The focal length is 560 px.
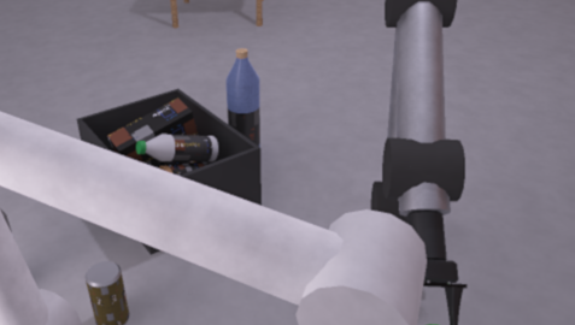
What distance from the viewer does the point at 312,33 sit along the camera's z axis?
2.396 metres

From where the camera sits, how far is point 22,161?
1.914ft

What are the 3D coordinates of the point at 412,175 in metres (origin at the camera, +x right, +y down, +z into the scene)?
(0.185, 0.018, 0.868)

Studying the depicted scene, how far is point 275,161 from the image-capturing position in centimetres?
153.7

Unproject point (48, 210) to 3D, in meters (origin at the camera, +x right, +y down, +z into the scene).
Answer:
(-0.596, 0.120, 1.331)

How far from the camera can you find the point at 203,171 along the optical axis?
1.194 m

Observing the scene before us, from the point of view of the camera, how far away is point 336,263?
0.536m

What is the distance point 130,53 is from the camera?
2.208 meters

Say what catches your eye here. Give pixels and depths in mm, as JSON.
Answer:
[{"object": "bottle", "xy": [180, 148], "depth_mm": 1265}, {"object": "box", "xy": [153, 128], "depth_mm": 1297}, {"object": "can", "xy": [107, 295], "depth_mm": 977}]

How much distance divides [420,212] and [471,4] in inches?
83.16

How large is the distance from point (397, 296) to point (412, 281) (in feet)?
0.136

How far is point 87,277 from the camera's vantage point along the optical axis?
975 mm

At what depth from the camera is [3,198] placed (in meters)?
1.367
